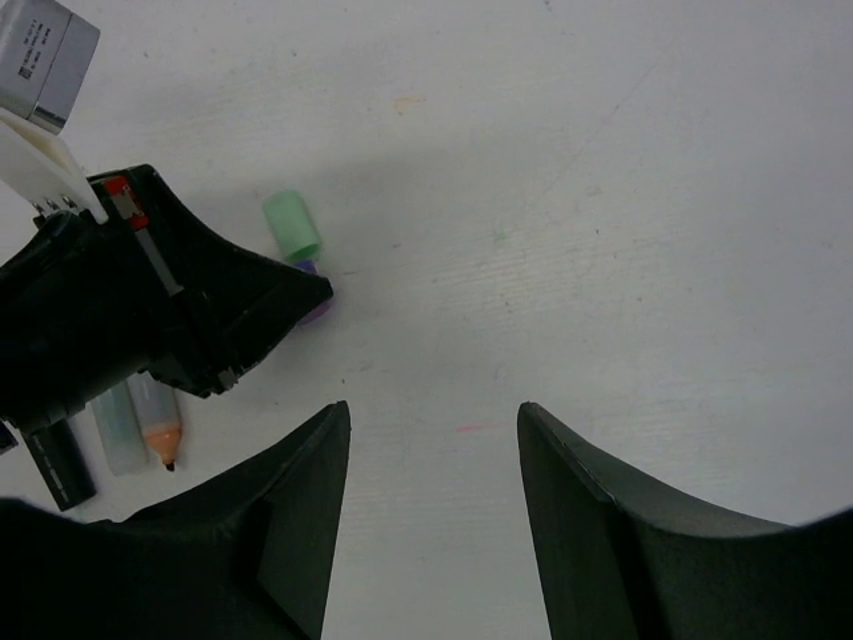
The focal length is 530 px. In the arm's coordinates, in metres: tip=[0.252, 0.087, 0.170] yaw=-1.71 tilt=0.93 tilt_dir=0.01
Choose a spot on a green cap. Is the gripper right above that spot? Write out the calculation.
Green cap: at (292, 224)
Spot straight below the gripper: (487, 368)
Error right in the picture ≈ -0.113 m
Error up in the picture ≈ 0.085 m
Picture right, in the arm's axes = (cos(yaw), sin(yaw)) = (cos(-1.71), sin(-1.71)) = (-0.139, -0.990)
Picture up, in the arm's axes = (-sin(yaw), cos(yaw)) = (0.990, -0.139)
Move = error right × picture right + error up × picture up = -0.113 × (-0.139, -0.990) + 0.085 × (0.990, -0.139) = (0.100, 0.100) m
New position = tip + move = (0.252, 0.087) + (0.100, 0.100) = (0.352, 0.187) m
Length of the move = √(0.100² + 0.100²) = 0.141 m
Lined up (within 0.02 m)? 0.141 ≥ 0.02, so no
